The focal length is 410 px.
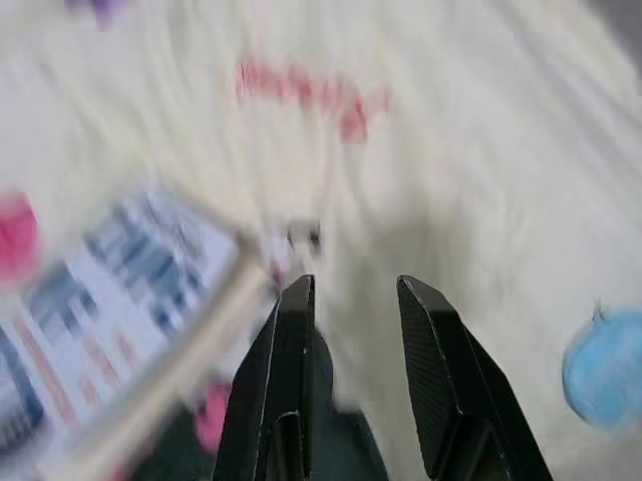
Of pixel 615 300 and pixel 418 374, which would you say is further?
pixel 615 300

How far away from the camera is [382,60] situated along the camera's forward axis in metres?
0.290

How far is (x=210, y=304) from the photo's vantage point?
9.62 inches

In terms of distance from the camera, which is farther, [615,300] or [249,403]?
[615,300]

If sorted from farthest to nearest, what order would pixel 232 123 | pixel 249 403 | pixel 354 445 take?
1. pixel 232 123
2. pixel 354 445
3. pixel 249 403

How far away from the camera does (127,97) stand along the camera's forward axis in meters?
0.335

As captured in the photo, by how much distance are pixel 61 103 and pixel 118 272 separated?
7.25 inches

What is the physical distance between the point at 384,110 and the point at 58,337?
0.810 feet

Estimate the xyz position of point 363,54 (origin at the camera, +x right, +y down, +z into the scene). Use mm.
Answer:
(30, -131, 295)

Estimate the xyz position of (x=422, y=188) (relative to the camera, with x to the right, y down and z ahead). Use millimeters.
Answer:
(62, -29, 252)

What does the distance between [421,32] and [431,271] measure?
0.175 meters

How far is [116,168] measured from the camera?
0.305m

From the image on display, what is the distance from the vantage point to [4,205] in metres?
0.300

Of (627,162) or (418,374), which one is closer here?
(418,374)

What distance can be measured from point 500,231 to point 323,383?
13.4cm

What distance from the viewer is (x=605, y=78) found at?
0.260 metres

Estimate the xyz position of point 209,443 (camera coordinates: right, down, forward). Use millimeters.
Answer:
(-62, 115, 223)

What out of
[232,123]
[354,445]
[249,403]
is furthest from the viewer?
[232,123]

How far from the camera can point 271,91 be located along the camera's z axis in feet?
0.999

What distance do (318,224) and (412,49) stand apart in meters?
0.145

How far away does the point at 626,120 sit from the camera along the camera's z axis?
249mm

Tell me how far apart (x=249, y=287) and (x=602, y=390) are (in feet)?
0.685

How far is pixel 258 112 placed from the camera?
0.301m
